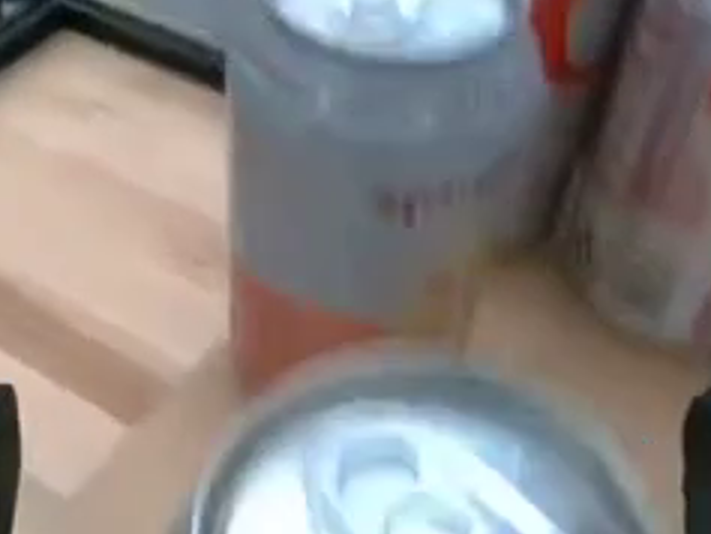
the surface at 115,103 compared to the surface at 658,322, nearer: The surface at 658,322.
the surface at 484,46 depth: 18.6 cm.
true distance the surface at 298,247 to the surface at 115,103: 41.1 cm.
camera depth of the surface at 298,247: 20.7 cm.
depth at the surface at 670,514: 25.7 cm.
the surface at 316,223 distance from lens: 20.0 cm.
